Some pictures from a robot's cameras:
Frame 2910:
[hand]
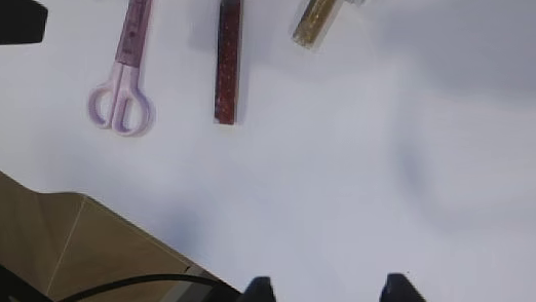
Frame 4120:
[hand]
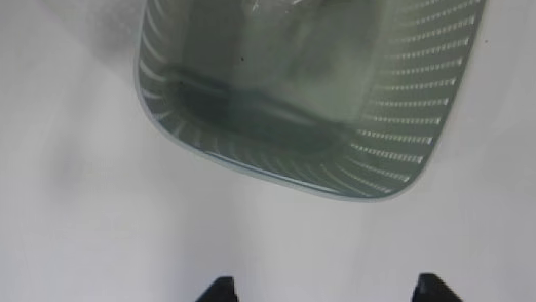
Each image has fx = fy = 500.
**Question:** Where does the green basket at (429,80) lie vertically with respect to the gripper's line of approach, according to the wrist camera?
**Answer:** 8 millimeters up

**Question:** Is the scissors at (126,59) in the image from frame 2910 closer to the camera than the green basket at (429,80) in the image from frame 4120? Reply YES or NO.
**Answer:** NO

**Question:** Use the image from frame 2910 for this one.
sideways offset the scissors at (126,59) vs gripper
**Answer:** 144 millimeters left

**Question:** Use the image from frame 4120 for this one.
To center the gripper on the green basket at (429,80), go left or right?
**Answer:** Right

